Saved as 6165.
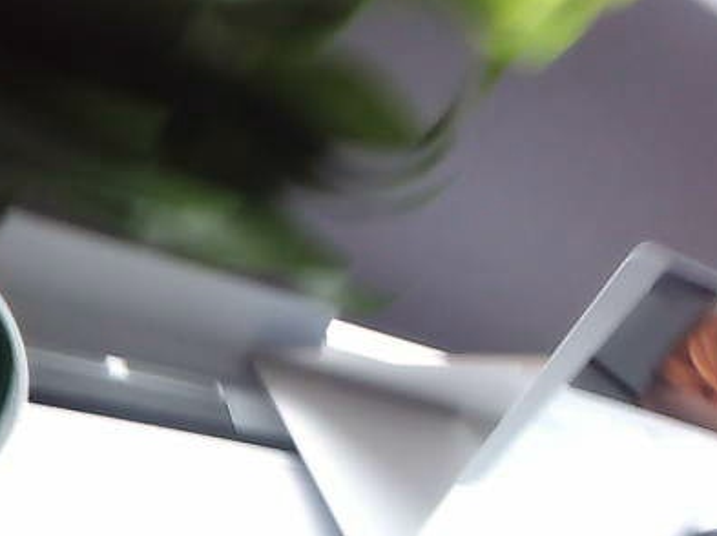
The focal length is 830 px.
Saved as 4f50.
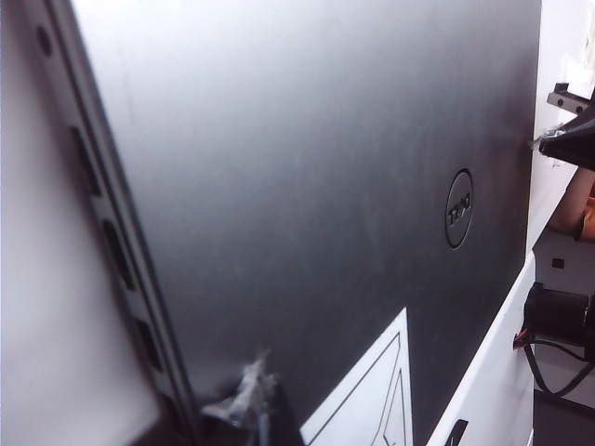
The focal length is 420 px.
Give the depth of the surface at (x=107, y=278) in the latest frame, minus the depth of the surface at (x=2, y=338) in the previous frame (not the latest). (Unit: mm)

-154 mm

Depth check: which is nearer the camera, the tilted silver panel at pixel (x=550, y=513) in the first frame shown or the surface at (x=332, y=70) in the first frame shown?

the surface at (x=332, y=70) in the first frame shown

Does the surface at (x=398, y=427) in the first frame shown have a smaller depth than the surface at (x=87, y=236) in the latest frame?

no

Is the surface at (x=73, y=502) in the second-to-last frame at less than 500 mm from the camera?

yes

